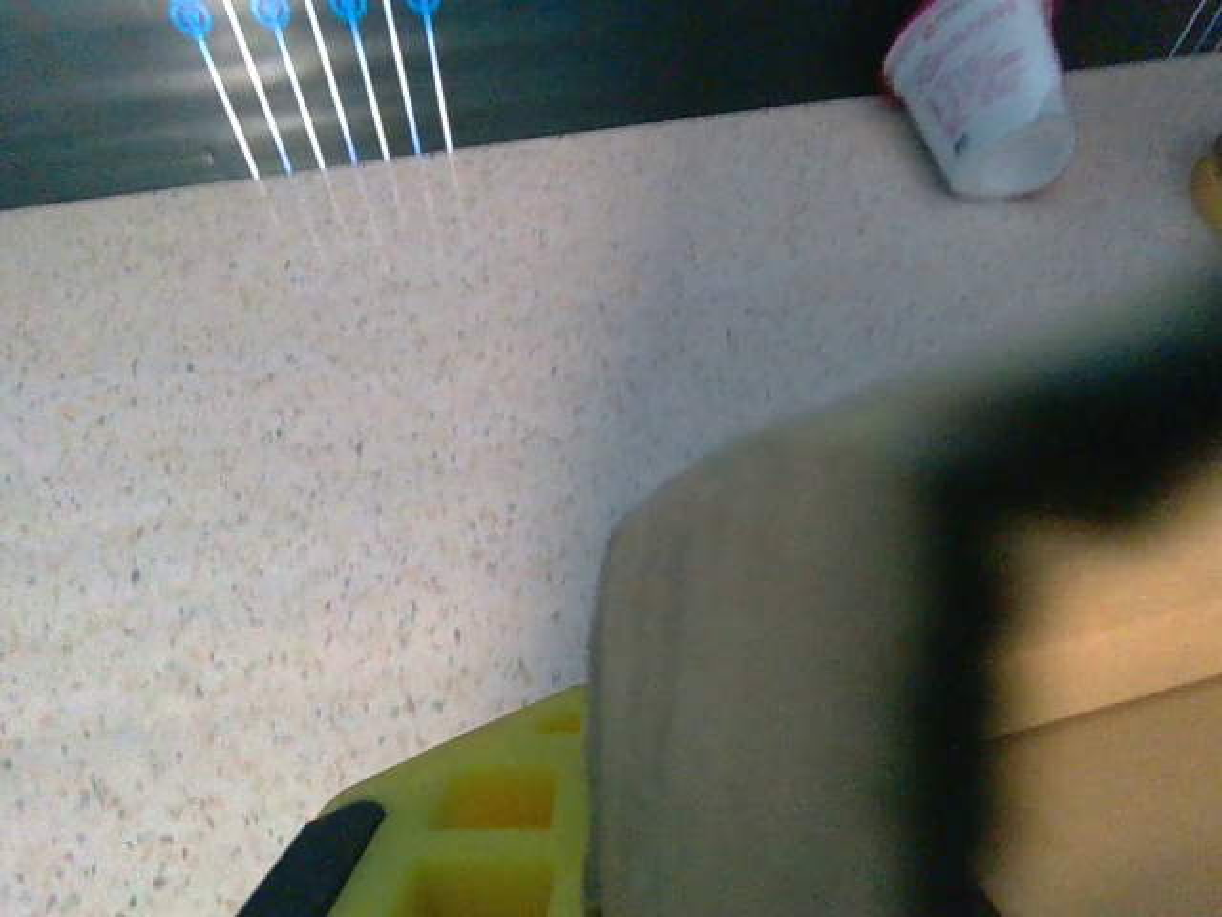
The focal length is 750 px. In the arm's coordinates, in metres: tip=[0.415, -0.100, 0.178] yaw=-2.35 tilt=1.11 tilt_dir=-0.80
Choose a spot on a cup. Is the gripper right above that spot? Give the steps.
Cup: at (974, 65)
Where the gripper would land: (599, 892)
Offset right in the picture: about 0.190 m
Offset up in the picture: about 0.373 m
Picture right, in the arm's axes = (cos(yaw), sin(yaw)) = (cos(-2.35), sin(-2.35)) = (-0.703, -0.711)
Picture up, in the arm's axes = (-sin(yaw), cos(yaw)) = (0.711, -0.703)
Move = offset right * picture right + offset up * picture up = 0.190 * (-0.703, -0.711) + 0.373 * (0.711, -0.703) = (0.132, -0.397) m
Target = tip + move = (0.415, -0.100) + (0.132, -0.397) = (0.547, -0.497) m
Distance to move = sqrt(0.132^2 + (-0.397)^2) = 0.418 m
Lined up (within 0.02 m)? 0.418 >= 0.02, so no
